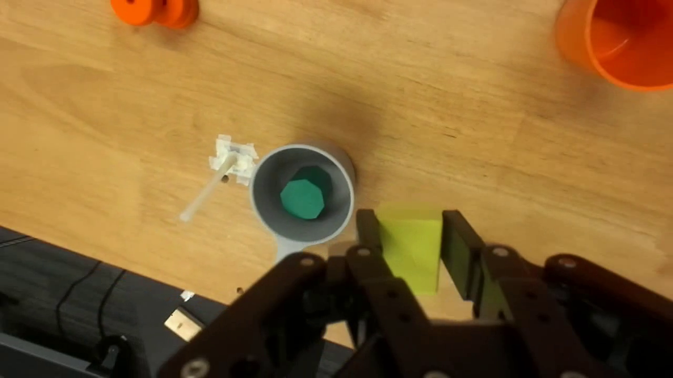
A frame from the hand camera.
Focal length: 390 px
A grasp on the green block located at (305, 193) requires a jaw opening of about 0.04 m.
